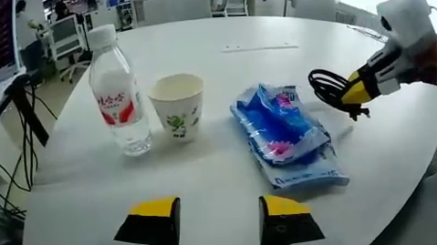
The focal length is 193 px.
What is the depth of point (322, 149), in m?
0.246
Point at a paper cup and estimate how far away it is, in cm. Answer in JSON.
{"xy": [178, 106], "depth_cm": 22.9}
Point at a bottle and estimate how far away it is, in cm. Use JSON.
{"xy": [120, 93], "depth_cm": 19.2}
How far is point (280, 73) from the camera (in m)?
0.453
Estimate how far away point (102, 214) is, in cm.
17.8
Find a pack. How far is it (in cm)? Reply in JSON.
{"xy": [289, 135], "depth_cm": 24.4}
